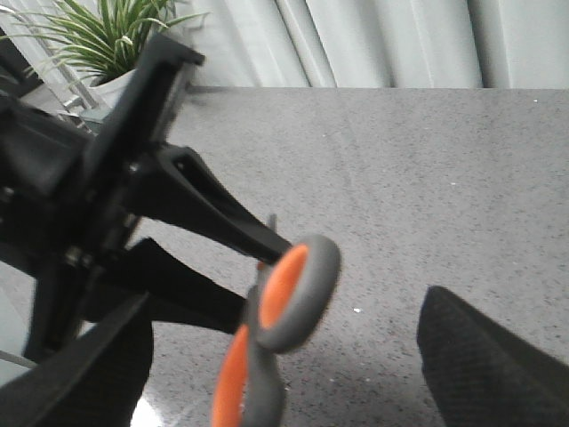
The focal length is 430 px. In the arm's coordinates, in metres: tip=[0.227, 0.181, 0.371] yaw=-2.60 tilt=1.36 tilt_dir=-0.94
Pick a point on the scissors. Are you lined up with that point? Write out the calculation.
Scissors: pixel (291, 294)
Spot straight below the gripper: (299, 336)
Gap right in the image ≈ -0.002 m
Gap up in the image ≈ 0.018 m
Image right, in the arm's axes = (cos(yaw), sin(yaw)) = (cos(-2.60), sin(-2.60)) = (-0.857, -0.516)
Image up, in the arm's axes = (-sin(yaw), cos(yaw)) = (0.516, -0.857)
Move = gap right × image right + gap up × image up = -0.002 × (-0.857, -0.516) + 0.018 × (0.516, -0.857) = (0.011, -0.014) m
Target = tip + move = (0.227, 0.181) + (0.011, -0.014) = (0.238, 0.167) m
Distance to move = √(0.011² + (-0.014)²) = 0.018 m
Lined up (within 0.02 m)? 0.018 < 0.02, so yes
